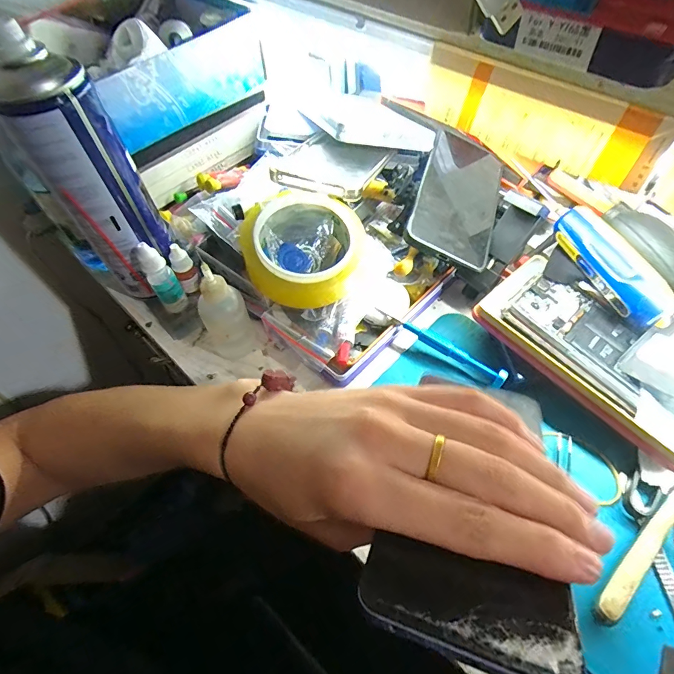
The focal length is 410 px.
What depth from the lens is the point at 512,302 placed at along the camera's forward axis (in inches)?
13.23

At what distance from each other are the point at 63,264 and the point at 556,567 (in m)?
0.63

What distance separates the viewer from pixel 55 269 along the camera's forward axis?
0.56m

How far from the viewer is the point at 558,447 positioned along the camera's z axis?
1.003 ft

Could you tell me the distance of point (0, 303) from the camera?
0.56 meters

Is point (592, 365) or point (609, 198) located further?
point (609, 198)

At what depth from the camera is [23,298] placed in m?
0.57

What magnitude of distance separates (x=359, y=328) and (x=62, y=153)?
0.25m

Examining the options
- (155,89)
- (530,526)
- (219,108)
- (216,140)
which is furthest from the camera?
(216,140)

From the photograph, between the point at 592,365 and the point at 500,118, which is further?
the point at 592,365

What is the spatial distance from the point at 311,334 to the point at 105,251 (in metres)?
0.19

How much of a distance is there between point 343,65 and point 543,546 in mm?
547

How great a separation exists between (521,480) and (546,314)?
212 millimetres

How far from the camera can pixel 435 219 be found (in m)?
0.35

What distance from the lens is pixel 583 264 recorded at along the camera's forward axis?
0.35m

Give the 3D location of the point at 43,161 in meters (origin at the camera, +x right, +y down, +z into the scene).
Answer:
(-0.194, -0.116, 0.268)

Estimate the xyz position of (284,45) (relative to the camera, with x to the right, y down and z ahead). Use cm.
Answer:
(-5.7, -31.7, 44.1)

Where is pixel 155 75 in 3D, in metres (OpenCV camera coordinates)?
(-0.156, -0.225, 0.349)

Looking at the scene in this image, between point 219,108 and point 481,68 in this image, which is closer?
point 481,68

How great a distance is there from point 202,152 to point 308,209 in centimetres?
19.7

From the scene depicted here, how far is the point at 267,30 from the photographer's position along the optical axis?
1.348 ft

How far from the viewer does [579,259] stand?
0.35m

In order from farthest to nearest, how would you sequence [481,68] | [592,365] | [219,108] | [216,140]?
[216,140], [219,108], [592,365], [481,68]
